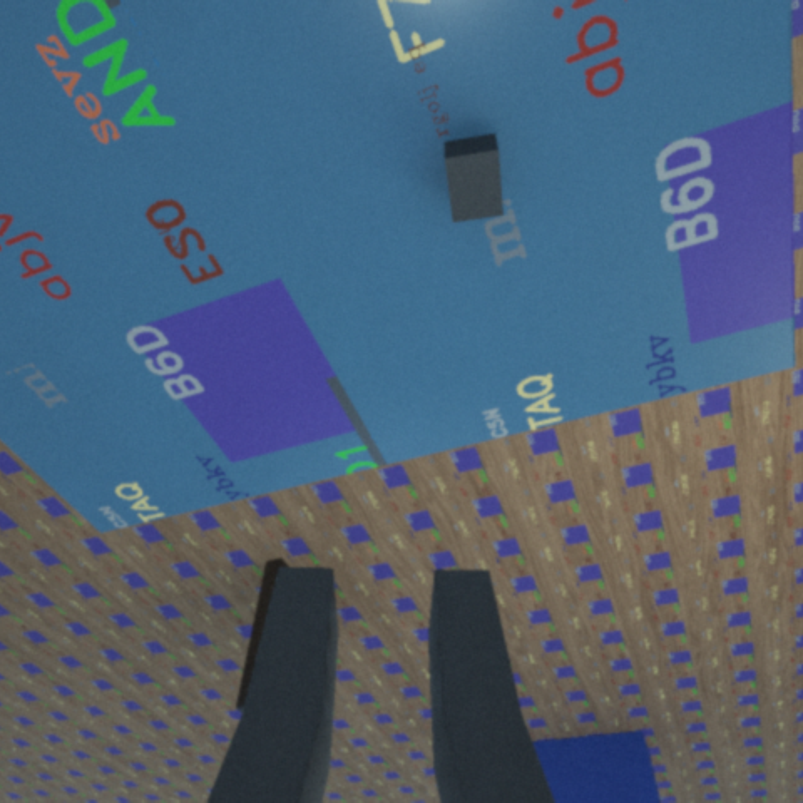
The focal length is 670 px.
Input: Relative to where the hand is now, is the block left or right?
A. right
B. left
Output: A
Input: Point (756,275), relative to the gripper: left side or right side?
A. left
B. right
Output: B
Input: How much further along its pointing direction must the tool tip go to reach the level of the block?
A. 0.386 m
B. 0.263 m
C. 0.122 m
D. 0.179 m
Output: B
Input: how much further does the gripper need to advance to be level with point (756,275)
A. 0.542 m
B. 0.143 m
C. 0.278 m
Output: C
